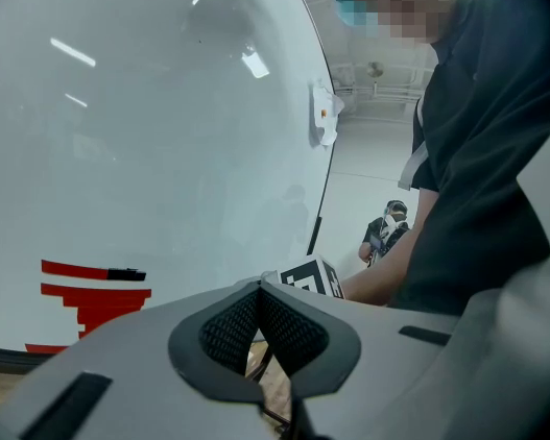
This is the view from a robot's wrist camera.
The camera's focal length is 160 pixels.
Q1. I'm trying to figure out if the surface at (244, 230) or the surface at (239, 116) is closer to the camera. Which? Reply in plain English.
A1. Going with the surface at (239, 116).

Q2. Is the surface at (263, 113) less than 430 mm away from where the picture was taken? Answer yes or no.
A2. Yes.

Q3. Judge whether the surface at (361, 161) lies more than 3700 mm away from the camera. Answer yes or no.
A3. No.

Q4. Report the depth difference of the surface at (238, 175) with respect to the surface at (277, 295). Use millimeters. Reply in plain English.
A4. Something like 119 mm.

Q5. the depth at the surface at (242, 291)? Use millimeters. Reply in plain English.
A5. 97 mm or so.

